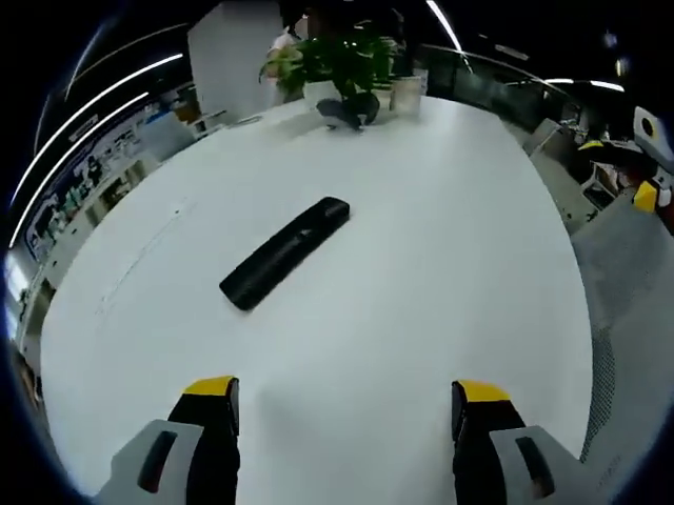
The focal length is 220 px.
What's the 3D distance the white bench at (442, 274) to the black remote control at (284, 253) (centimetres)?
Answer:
Somewhere around 14.6cm.
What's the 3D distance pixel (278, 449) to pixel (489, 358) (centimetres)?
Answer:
Somewhere around 16.8cm.
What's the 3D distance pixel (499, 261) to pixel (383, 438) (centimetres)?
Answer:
Somewhere around 19.8cm.
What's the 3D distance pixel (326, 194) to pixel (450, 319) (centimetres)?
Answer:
Somewhere around 20.9cm.
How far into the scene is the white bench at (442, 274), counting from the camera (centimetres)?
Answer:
I'd estimate 19.0cm.
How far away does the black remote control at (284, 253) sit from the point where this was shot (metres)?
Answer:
About 0.199m from the camera.
